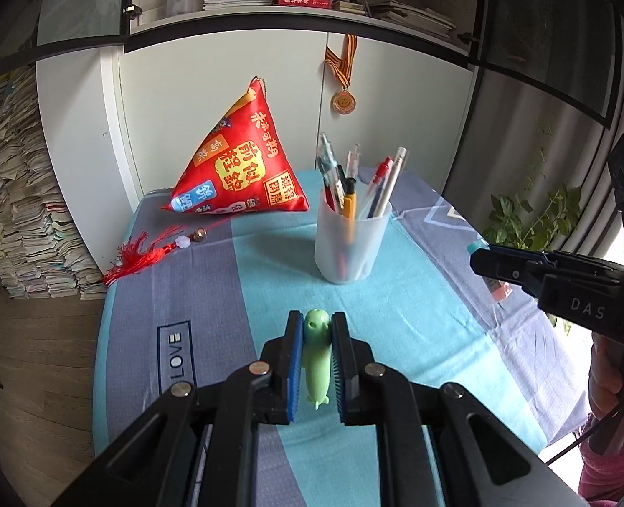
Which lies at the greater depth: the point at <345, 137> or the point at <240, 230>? Of the pair the point at <345, 137> and the point at <240, 230>, the one farther out is the point at <345, 137>.
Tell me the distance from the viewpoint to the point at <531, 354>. The camera sees the point at <531, 354> at a depth of 8.6 inches.
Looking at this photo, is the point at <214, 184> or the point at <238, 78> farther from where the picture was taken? In this photo, of the point at <214, 184> and the point at <238, 78>, the more distant one is the point at <238, 78>.
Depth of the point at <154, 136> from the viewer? The range from the camera to the point at <154, 136> is 20.6 inches.
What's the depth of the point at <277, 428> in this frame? The point at <277, 428> lies at roughly 6.9 inches from the camera.
